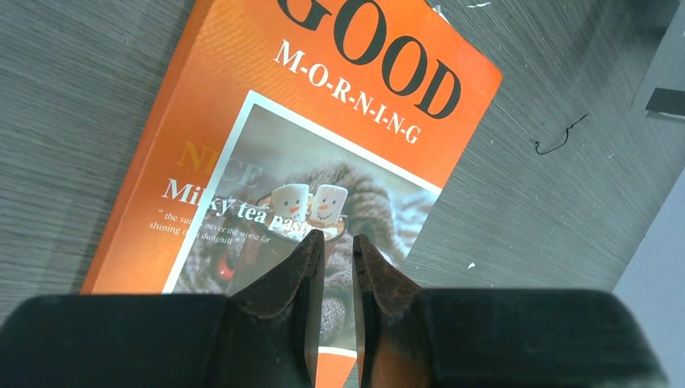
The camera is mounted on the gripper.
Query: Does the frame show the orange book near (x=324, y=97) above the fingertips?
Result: Yes.
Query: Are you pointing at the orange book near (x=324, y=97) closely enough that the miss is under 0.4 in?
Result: No.
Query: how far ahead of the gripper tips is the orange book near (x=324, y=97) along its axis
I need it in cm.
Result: 6.9 cm.
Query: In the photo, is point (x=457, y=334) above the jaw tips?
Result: No.
